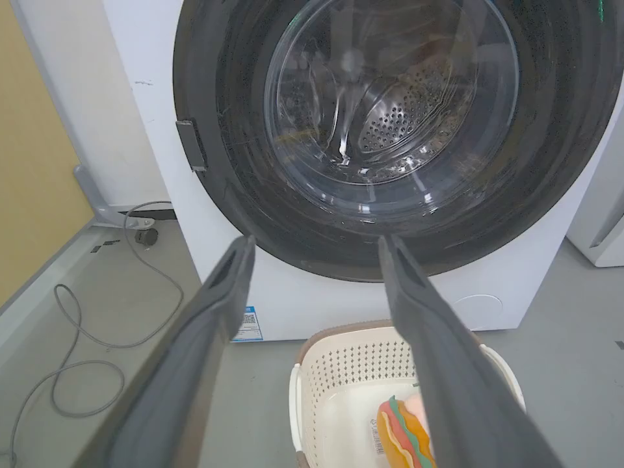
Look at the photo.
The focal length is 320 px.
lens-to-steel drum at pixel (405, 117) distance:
42.0 centimetres.
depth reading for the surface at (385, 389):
57.9 centimetres.
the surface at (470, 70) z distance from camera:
36.6 centimetres.
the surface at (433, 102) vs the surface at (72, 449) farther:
The surface at (72, 449).
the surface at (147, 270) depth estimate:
92.8 centimetres.
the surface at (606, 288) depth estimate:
72.0 centimetres.
